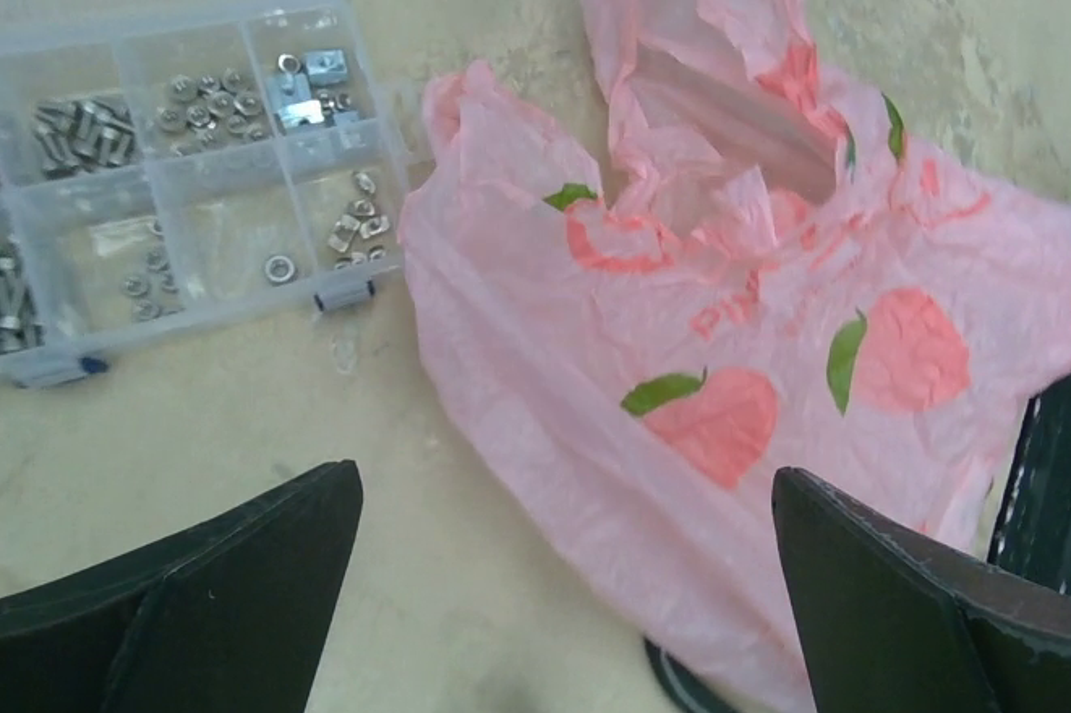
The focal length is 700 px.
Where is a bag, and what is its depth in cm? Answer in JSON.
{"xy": [746, 344], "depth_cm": 31.7}
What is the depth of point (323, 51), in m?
0.346
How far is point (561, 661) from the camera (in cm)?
33.3
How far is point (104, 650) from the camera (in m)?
0.071
